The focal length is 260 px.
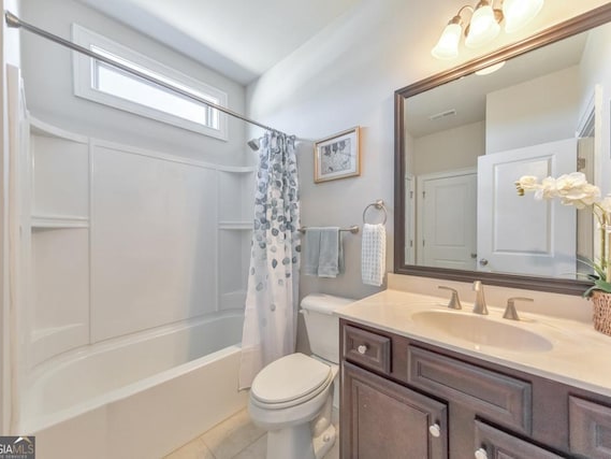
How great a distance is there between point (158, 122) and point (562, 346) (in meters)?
2.65

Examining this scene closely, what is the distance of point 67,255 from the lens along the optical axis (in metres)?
1.67

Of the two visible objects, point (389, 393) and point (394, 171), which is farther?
point (394, 171)

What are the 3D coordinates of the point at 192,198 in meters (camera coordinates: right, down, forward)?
(-0.99, -0.27, 2.28)

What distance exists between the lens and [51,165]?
1.60 meters

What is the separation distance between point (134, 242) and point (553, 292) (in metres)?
2.45

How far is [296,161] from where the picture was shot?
1987 mm

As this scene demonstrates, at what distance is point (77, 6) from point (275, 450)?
2.86 m

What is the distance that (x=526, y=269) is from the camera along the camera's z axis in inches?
41.2

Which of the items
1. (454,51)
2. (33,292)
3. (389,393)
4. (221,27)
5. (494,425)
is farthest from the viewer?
(221,27)

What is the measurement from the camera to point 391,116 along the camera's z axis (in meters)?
1.48

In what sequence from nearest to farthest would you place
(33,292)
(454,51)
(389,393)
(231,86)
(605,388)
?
(605,388)
(389,393)
(454,51)
(33,292)
(231,86)

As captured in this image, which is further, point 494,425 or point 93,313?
point 93,313

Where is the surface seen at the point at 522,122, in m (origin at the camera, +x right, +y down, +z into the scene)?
(0.92, -0.45, 1.07)

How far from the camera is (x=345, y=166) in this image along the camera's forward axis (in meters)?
1.69

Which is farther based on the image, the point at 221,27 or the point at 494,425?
the point at 221,27

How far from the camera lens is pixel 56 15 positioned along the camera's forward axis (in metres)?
1.62

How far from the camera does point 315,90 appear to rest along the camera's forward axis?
6.20 ft

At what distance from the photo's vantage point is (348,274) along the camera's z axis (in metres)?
1.70

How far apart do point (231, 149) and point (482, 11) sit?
2110mm

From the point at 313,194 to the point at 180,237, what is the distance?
119 centimetres

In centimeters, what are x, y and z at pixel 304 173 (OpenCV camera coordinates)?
(0, -43, 198)

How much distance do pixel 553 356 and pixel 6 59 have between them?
1879 millimetres
